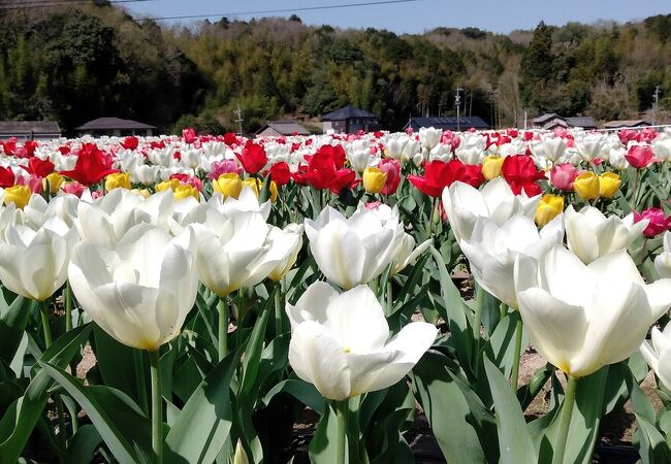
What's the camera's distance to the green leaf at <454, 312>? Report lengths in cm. ~95.9 centimetres
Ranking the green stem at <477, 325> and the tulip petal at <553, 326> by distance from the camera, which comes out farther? the green stem
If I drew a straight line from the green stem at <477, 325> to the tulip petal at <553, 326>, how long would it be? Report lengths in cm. ~31.4 centimetres
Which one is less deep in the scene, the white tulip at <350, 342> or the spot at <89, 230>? the white tulip at <350, 342>
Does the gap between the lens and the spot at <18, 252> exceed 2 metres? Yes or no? no
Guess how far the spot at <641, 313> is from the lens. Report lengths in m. ~0.671 metres
